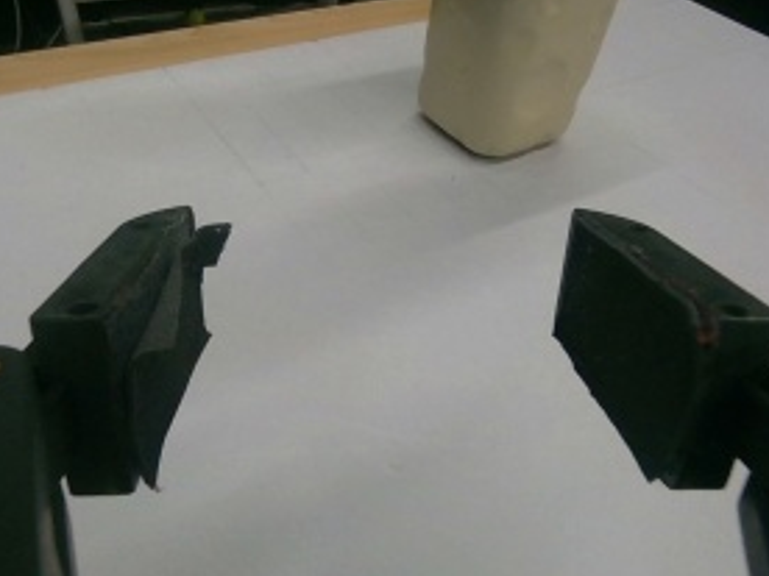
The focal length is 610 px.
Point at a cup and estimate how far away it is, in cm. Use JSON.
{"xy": [519, 45], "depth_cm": 31.4}
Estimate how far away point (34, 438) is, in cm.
6.2
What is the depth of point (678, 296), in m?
0.080
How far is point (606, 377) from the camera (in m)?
0.096
